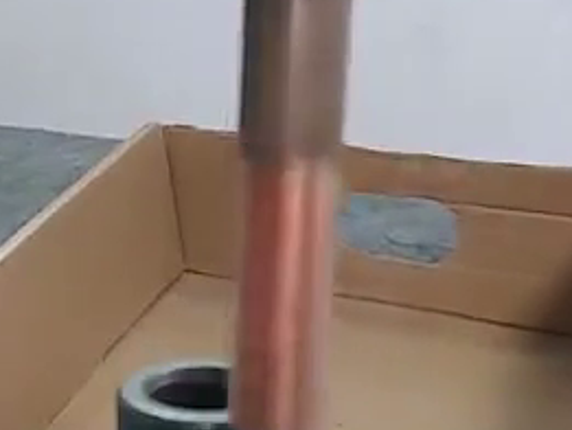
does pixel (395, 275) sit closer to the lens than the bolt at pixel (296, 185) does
no

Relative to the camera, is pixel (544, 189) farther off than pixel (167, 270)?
no

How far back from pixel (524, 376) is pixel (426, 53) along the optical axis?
approx. 120 millimeters

